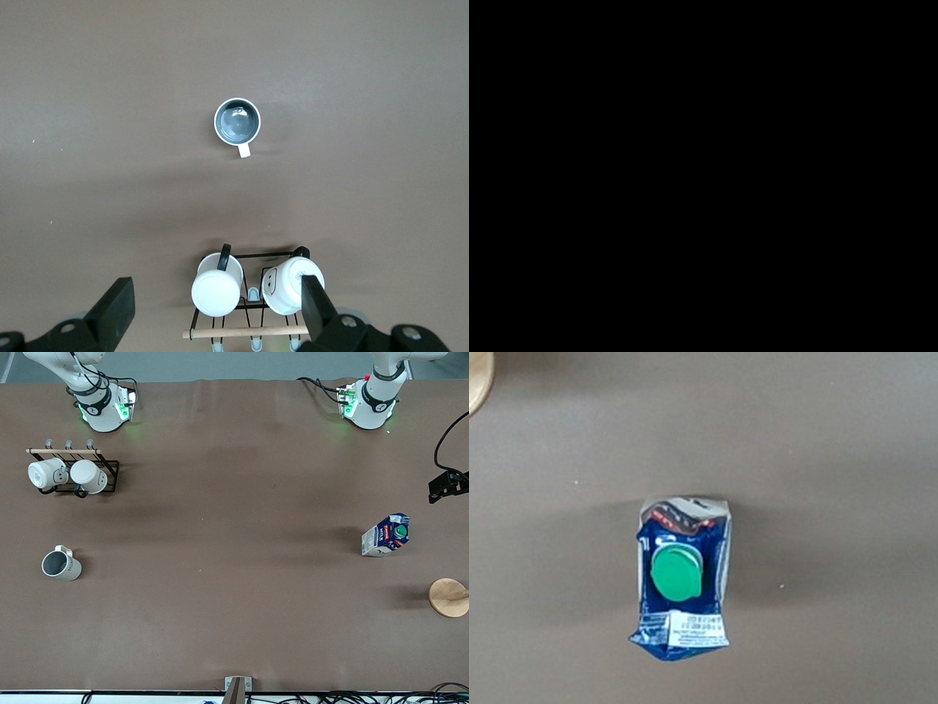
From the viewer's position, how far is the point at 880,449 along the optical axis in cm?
55.0

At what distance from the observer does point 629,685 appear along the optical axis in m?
0.581

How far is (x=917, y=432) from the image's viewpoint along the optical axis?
54.8 centimetres

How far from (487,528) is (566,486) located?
8.5 centimetres

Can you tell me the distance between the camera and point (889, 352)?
1.758 ft

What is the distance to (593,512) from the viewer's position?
552 millimetres

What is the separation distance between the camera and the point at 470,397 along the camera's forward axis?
0.522 meters

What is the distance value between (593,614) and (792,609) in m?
0.191

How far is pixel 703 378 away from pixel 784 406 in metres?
0.078

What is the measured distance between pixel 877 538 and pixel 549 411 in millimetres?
325

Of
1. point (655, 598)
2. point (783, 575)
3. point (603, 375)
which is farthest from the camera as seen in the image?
point (783, 575)

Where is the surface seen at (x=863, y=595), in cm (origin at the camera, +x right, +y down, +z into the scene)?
(15.1, 6.4, 57.2)

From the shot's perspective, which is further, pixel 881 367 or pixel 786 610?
pixel 786 610

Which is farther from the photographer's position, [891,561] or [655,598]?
[891,561]

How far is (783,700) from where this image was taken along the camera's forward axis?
588 mm

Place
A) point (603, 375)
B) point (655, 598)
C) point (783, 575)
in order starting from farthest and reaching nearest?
1. point (783, 575)
2. point (603, 375)
3. point (655, 598)

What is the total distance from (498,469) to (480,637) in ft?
0.540

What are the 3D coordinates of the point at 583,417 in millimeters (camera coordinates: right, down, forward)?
(-110, -101, 538)

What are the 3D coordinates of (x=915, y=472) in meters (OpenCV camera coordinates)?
(0.194, -0.051, 0.554)

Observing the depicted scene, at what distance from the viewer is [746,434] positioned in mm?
544

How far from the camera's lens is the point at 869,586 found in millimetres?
571

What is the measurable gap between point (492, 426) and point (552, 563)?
13.8cm

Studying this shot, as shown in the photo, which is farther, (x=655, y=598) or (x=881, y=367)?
(x=881, y=367)
